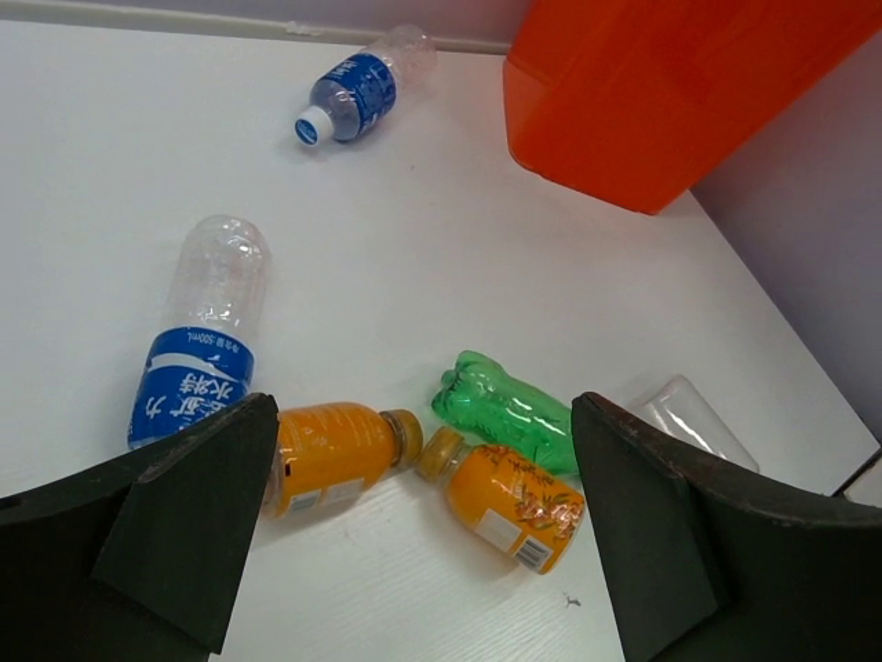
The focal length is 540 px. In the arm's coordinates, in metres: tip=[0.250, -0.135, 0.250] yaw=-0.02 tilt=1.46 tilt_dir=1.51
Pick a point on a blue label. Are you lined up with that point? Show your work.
Blue label: pixel (197, 371)
Going straight down, the gripper lands at: (285, 555)
Offset right in the image ≈ -0.073 m
Offset up in the image ≈ 0.085 m
Image right, in the arm's axes = (cos(yaw), sin(yaw)) = (cos(-0.02), sin(-0.02)) = (1.000, -0.020)
Image up, in the arm's axes = (-sin(yaw), cos(yaw)) = (0.020, 1.000)
Move = offset right × image right + offset up × image up = -0.073 × (1.000, -0.020) + 0.085 × (0.020, 1.000) = (-0.071, 0.086) m
Goal = tip + move = (0.250, -0.135) + (-0.071, 0.086) = (0.179, -0.049) m
Length of the move = √((-0.071)² + 0.086²) = 0.112 m
Lined up (within 0.02 m)? 0.112 ≥ 0.02, so no
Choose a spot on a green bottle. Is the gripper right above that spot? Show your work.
Green bottle: pixel (483, 400)
Going straight down, the gripper lands at: (285, 555)
Offset right in the image ≈ 0.124 m
Offset up in the image ≈ 0.112 m
Image right, in the arm's axes = (cos(yaw), sin(yaw)) = (cos(-0.02), sin(-0.02)) = (1.000, -0.020)
Image up, in the arm's axes = (-sin(yaw), cos(yaw)) = (0.020, 1.000)
Move = offset right × image right + offset up × image up = 0.124 × (1.000, -0.020) + 0.112 × (0.020, 1.000) = (0.126, 0.110) m
Goal = tip + move = (0.250, -0.135) + (0.126, 0.110) = (0.376, -0.025) m
Length of the move = √(0.126² + 0.110²) = 0.167 m
Lined up (within 0.02 m)? 0.167 ≥ 0.02, so no
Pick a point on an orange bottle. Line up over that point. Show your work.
Orange bottle: pixel (525, 510)
Going straight down, the gripper lands at: (285, 555)
Offset right in the image ≈ 0.142 m
Offset up in the image ≈ 0.028 m
Image right, in the arm's axes = (cos(yaw), sin(yaw)) = (cos(-0.02), sin(-0.02)) = (1.000, -0.020)
Image up, in the arm's axes = (-sin(yaw), cos(yaw)) = (0.020, 1.000)
Move = offset right × image right + offset up × image up = 0.142 × (1.000, -0.020) + 0.028 × (0.020, 1.000) = (0.143, 0.025) m
Goal = tip + move = (0.250, -0.135) + (0.143, 0.025) = (0.393, -0.110) m
Length of the move = √(0.143² + 0.025²) = 0.145 m
Lined up to begin with (within 0.02 m)? 0.145 ≥ 0.02, so no
